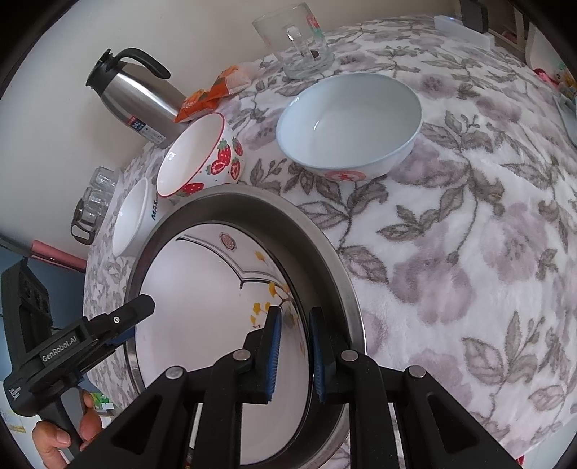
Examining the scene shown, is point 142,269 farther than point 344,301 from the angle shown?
Yes

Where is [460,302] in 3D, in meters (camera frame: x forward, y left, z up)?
(0.116, -0.114, -0.033)

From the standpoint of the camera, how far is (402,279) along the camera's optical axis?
0.458 ft

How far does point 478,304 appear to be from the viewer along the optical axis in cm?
10.9

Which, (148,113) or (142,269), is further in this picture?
(148,113)

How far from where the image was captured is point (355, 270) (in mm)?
157

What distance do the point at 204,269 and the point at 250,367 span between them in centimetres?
11.1

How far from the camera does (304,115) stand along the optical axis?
16.7 cm

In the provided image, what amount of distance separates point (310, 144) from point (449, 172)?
0.392ft

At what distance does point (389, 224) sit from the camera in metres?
0.153

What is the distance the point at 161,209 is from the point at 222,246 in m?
0.167

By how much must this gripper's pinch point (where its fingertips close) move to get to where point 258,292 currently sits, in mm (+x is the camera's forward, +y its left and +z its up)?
(18, 24, 11)

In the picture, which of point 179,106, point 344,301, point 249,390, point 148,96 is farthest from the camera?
point 179,106

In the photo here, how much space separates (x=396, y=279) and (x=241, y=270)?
109 mm

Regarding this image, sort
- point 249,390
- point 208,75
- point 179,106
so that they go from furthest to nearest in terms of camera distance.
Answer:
1. point 208,75
2. point 179,106
3. point 249,390

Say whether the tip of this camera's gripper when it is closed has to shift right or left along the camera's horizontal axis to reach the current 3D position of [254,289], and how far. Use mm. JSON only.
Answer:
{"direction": "left", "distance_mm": 27}

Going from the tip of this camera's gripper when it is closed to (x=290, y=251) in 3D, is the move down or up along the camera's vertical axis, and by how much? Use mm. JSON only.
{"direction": "up", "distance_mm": 38}

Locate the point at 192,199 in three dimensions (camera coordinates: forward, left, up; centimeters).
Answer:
(16.4, 8.2, 4.5)

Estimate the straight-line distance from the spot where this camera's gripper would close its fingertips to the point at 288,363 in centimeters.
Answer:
3.3

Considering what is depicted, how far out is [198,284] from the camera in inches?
6.68

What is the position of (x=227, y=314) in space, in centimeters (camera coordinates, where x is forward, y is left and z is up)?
(16.3, 5.1, -4.6)

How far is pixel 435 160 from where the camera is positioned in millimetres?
144

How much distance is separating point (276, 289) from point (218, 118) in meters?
0.200

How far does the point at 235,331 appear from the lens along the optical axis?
0.525ft

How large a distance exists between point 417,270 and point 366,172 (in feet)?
0.247

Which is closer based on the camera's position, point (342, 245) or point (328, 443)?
point (328, 443)

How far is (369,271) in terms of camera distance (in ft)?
0.499
